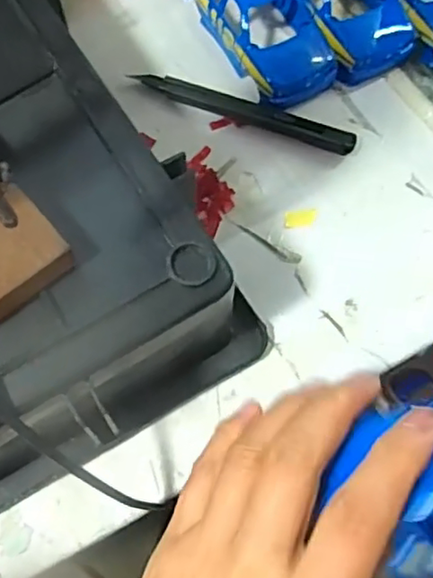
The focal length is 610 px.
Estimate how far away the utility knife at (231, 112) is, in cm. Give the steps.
Edge pixels: (130, 76), (355, 146)
Physical size across the line of sight ≈ 14.7 cm
Size in the image = √((355 − 130)² + (146 − 76)²) = 236 px
Depth = focal length × physical size / size in the image = 610 × 14.7 / 236 = 38.0 cm
